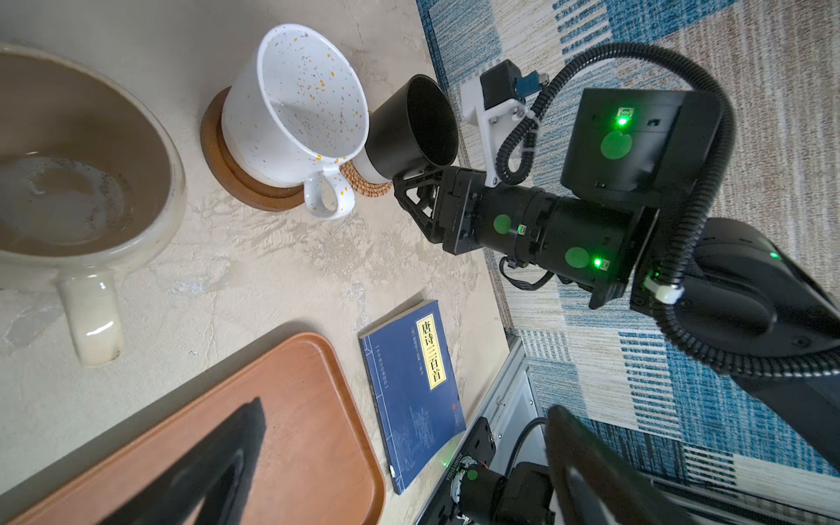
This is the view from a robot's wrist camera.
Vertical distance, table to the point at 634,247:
0.258 meters.
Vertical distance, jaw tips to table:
0.209 meters.
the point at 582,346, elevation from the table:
0.120 meters.
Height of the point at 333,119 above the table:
0.064 meters.
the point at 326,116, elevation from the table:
0.056 meters.
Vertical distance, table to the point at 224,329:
0.000 meters.
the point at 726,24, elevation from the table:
0.344 meters.
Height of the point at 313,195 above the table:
0.059 meters.
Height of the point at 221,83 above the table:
0.000 meters.
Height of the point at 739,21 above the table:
0.354 meters.
